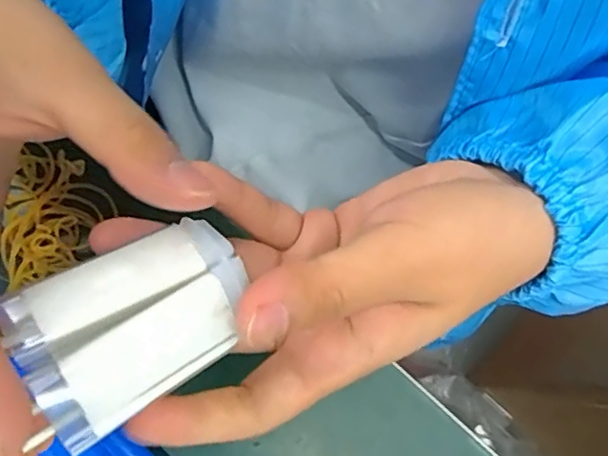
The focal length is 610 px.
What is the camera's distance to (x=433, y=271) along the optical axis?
17.9 cm

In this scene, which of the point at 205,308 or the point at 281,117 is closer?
the point at 205,308

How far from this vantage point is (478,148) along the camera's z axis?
22.5 centimetres

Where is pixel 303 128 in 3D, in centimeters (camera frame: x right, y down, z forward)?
(-0.1, -5.7, 35.5)

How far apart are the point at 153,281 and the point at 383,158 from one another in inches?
9.00

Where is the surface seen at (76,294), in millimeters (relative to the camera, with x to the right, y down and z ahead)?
(-60, 17, 153)

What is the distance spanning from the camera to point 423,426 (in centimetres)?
27.8

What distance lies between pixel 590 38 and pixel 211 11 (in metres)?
0.178

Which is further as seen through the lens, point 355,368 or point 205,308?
point 355,368

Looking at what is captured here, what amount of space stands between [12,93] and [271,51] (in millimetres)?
178

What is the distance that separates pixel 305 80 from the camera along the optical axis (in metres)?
0.353

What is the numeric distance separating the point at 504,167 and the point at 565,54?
5.0 centimetres

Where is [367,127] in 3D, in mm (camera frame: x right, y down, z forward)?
(36, -58, 359)

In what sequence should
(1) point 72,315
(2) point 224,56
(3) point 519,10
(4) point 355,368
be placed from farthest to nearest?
(2) point 224,56
(3) point 519,10
(4) point 355,368
(1) point 72,315

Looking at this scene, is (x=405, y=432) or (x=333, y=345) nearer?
(x=333, y=345)

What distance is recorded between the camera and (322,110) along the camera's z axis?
1.161 ft

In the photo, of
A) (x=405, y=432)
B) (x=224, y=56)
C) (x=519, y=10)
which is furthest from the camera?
(x=224, y=56)

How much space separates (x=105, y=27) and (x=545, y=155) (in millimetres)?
167

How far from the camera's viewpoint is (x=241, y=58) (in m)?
0.334

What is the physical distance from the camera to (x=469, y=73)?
0.797ft

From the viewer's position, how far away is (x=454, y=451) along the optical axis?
0.905 feet

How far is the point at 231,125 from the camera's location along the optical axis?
36.2cm

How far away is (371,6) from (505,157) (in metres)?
0.091
